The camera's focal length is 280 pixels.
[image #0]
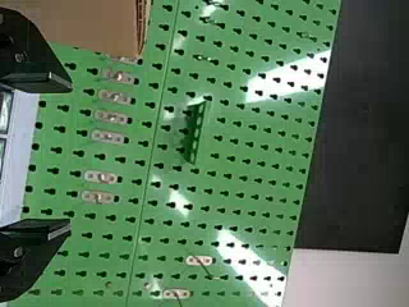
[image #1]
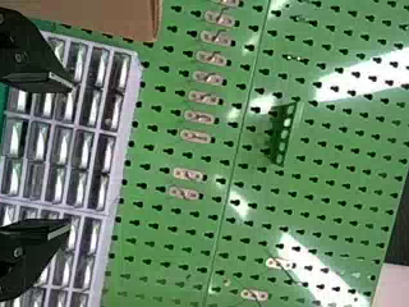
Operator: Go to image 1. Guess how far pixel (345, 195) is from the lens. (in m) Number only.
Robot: 0.79
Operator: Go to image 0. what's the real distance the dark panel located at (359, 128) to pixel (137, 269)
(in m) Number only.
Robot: 0.85
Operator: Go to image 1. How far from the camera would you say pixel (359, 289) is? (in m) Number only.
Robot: 0.82
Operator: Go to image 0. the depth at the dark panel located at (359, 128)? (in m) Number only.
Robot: 0.97
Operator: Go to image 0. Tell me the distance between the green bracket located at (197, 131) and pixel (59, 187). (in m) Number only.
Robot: 0.37
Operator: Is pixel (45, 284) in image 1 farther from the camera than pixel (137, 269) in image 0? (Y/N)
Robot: N.
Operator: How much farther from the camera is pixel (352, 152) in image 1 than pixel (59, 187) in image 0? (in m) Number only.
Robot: 0.13
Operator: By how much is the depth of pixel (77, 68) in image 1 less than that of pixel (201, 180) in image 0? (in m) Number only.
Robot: 0.24
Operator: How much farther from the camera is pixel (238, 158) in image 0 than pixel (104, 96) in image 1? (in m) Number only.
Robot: 0.27
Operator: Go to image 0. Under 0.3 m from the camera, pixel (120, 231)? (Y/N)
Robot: N.
